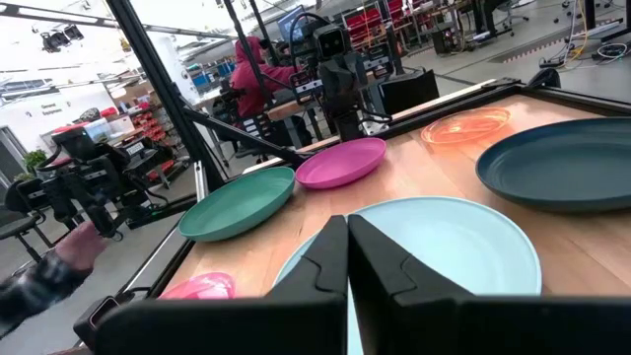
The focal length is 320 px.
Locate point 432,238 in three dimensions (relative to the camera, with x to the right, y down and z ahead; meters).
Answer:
(0.134, 0.069, 0.365)

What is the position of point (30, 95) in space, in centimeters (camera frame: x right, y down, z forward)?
(-332.9, -96.1, 365.8)

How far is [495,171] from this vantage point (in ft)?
1.38

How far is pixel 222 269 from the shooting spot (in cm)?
48.8

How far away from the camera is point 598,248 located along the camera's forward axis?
276 millimetres

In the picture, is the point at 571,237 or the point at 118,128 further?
the point at 118,128

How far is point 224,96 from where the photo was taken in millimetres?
2035

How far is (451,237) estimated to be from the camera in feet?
1.16

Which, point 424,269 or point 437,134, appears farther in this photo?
point 437,134

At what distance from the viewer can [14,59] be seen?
3549mm

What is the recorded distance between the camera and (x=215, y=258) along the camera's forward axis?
530 mm

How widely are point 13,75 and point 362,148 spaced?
15.309 ft

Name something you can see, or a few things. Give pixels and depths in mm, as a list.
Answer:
- pale plate [444, 246]: 346 mm

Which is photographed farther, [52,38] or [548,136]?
[52,38]

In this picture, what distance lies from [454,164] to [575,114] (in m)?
0.22

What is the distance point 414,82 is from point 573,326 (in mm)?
3106

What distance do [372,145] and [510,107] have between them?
0.29m

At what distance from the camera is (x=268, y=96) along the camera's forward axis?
207.9cm
